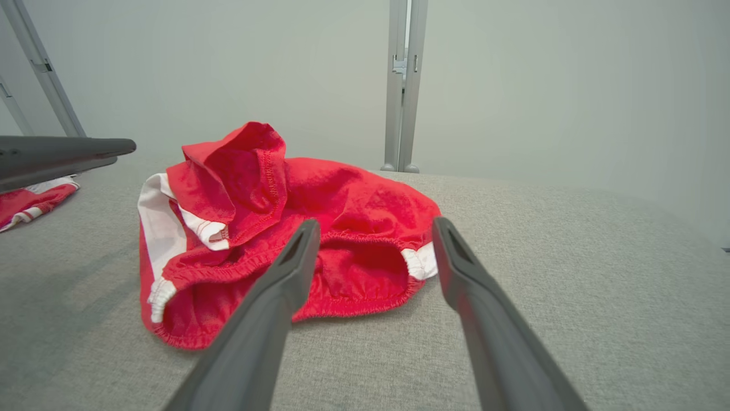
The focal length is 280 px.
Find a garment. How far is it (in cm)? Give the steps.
Position in the image: (226, 206)
Edge pixels: (140, 252), (423, 195)
Apparent size = sqrt((423 - 140)^2 + (252 - 195)^2) = 289 px
Real size ≈ 25.9 cm
Distance from the camera = focal length * real size / apparent size = 280 * 25.9 / 289 = 25.1 cm
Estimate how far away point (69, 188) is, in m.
0.355
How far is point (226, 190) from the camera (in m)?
0.243
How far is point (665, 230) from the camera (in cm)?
32.1
